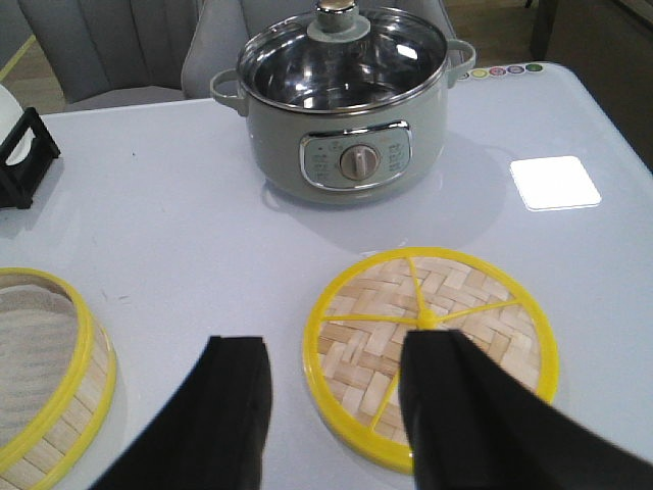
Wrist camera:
the point at (607, 32) depth (from camera): 51 in
farther target (the point at (110, 138), the point at (380, 264)): the point at (110, 138)
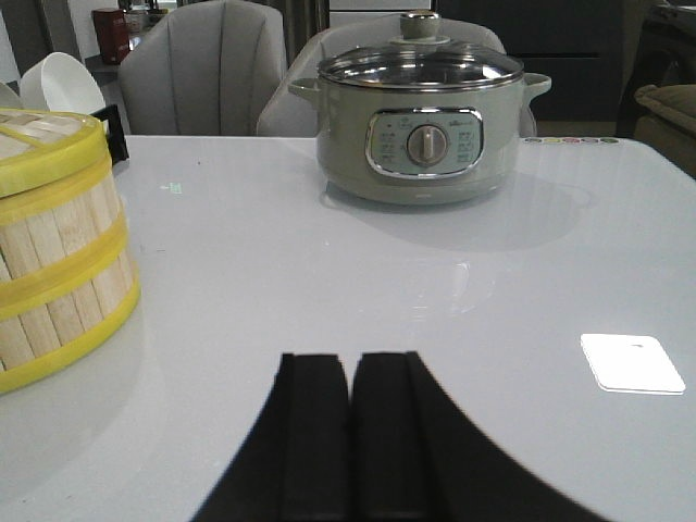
the point at (580, 482) depth (from camera): 12 in
farther target (the point at (157, 414), the point at (112, 288)): the point at (112, 288)
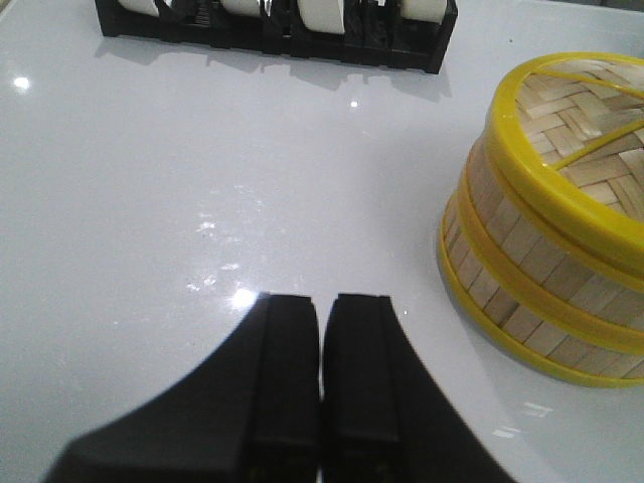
the point at (298, 256) depth (from camera): 16 in
farther target (the point at (309, 336), the point at (203, 307)): the point at (203, 307)
